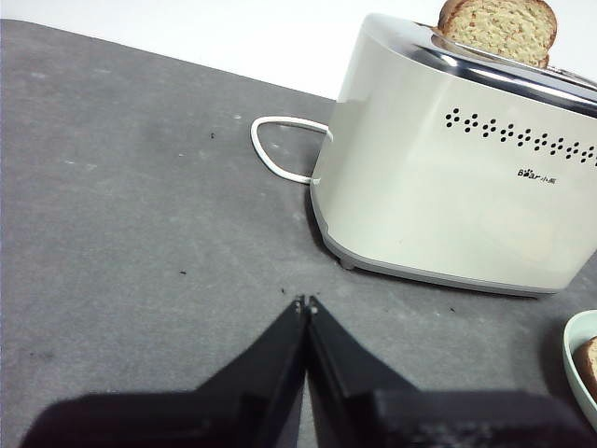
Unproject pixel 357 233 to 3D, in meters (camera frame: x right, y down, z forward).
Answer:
(0.041, 0.007, 0.334)

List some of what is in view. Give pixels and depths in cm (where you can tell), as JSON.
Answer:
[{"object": "white power cord", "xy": [264, 159]}, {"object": "bread", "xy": [588, 365]}, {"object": "toaster", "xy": [448, 168], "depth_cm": 29.6}]

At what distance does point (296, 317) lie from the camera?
0.113 meters

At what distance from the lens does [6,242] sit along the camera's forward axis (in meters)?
0.284

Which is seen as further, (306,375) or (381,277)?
(381,277)

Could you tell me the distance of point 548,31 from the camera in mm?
350

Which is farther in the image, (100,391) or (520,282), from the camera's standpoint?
(520,282)

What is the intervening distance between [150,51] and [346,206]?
0.549 m

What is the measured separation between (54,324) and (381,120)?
0.789 ft

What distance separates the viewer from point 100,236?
1.024 feet

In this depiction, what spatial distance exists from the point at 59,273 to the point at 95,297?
31 mm

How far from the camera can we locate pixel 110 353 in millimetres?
240

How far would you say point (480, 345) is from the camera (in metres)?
0.329

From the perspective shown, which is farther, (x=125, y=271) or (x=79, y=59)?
(x=79, y=59)

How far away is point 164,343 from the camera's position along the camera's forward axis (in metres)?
0.255

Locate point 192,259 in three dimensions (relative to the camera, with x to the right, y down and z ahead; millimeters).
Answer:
(-85, 27, 320)

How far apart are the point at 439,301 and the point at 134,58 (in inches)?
22.85

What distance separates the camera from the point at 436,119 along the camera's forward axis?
0.276 metres
